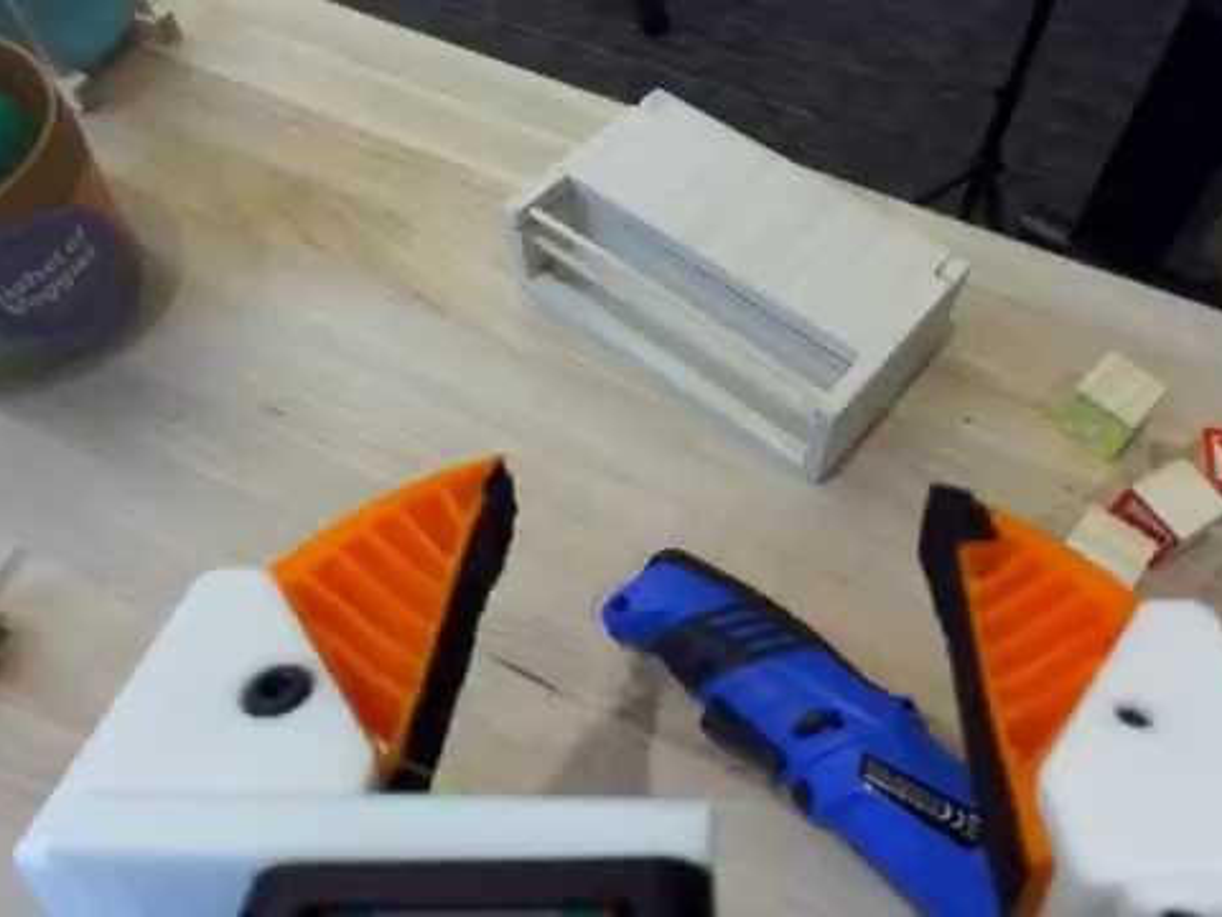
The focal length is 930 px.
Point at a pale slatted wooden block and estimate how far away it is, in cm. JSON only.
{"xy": [737, 276], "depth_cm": 40.5}
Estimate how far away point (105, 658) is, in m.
0.364
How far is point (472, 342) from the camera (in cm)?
45.0
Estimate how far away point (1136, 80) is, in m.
1.960
